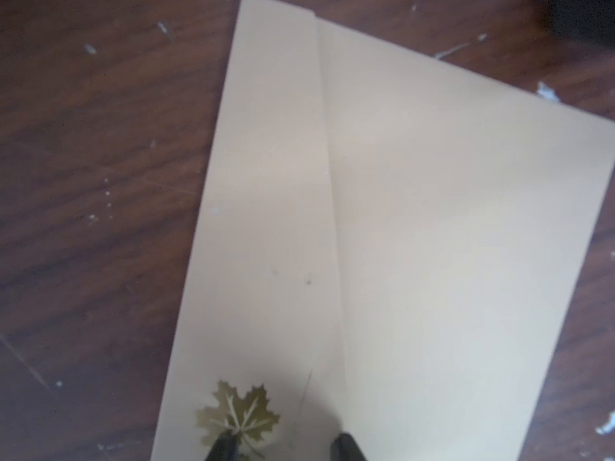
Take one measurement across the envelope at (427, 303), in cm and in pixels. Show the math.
Physical size: about 11.1 cm
Edge pixels: (190, 255), (560, 330)
Apparent size = sqrt((560 - 190)^2 + (330 - 255)^2) = 378 px
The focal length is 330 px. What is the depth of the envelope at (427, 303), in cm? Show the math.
Depth = focal length * physical size / apparent size = 330 * 11.1 / 378 = 9.7 cm
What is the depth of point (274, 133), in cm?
8.6
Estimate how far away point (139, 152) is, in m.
0.085
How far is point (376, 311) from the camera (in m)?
0.093
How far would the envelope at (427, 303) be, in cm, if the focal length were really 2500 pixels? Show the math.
Depth = focal length * physical size / apparent size = 2500 * 11.1 / 378 = 73.4 cm
